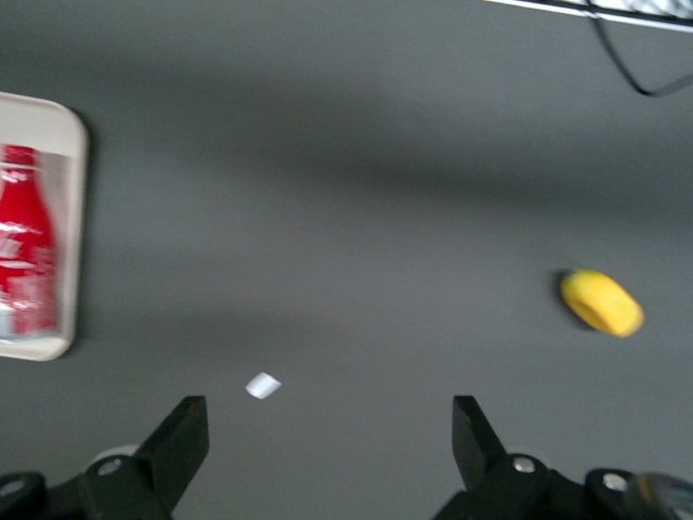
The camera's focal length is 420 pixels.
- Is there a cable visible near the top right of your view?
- Yes, a dark one.
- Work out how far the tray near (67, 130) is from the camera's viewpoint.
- 418 mm
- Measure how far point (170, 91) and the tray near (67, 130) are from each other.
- 112 mm
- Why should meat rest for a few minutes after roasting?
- So it keeps more of its juices.
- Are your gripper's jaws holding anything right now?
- No, nothing is held between the jaws.
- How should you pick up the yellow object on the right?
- Grip it gently around its middle.
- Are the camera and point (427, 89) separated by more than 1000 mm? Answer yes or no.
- no
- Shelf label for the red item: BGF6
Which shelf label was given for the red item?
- The shelf label for the red item is BGF6.
